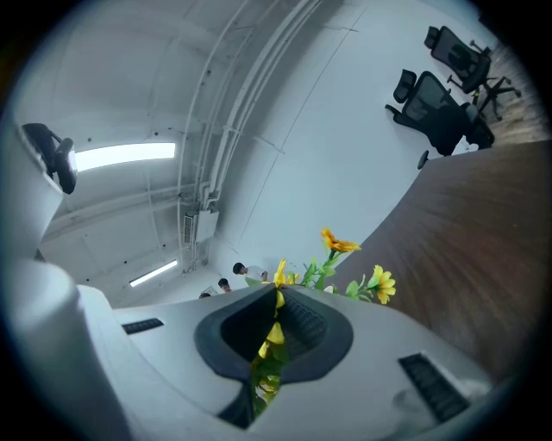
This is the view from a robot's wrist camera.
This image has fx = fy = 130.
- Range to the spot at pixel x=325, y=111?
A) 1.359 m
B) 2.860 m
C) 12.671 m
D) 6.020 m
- A) 1.359 m
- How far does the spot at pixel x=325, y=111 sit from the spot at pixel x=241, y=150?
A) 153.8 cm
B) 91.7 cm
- A) 153.8 cm
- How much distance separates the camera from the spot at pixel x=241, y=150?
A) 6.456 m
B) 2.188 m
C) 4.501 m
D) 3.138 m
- B) 2.188 m
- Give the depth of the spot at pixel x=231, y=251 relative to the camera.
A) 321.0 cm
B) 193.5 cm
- A) 321.0 cm
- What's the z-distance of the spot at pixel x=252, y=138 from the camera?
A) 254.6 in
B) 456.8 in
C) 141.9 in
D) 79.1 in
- D) 79.1 in
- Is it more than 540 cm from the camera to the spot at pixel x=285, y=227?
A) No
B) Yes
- A) No
